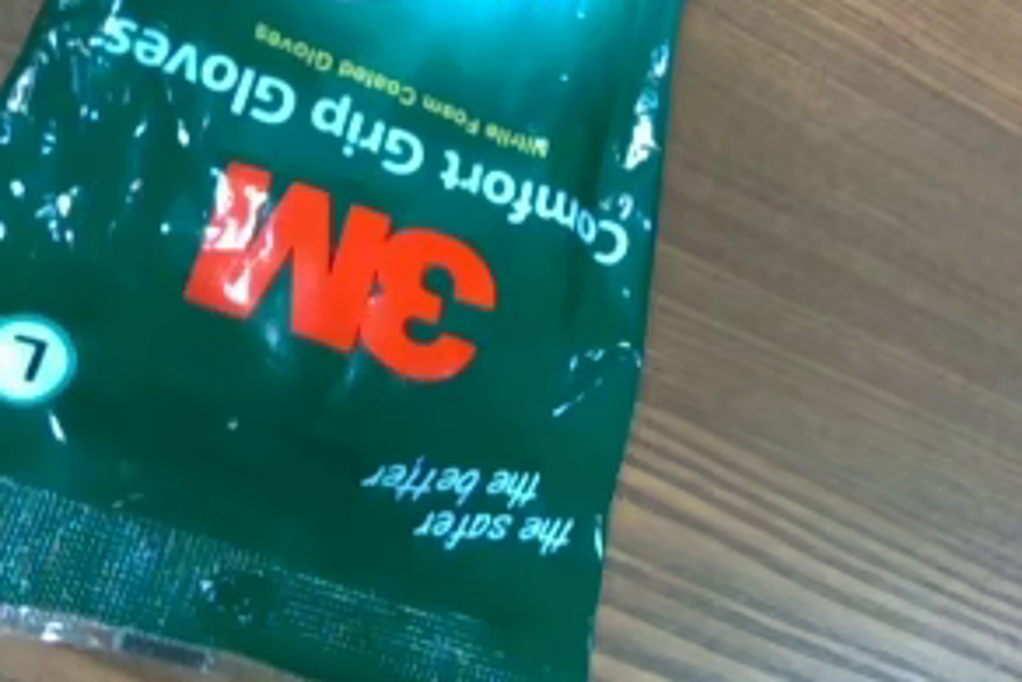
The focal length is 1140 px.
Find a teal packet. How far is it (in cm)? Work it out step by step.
Location: (253, 393)
Endpoints: (16, 66), (653, 217)
Apparent size = sqrt((653 - 16)^2 + (217 - 66)^2) = 655 px
Physical size: about 13.2 cm
Distance = focal length * physical size / apparent size = 1140 * 13.2 / 655 = 23.0 cm
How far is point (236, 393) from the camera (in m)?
0.209
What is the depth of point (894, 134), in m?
0.306
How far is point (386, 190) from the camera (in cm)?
22.5
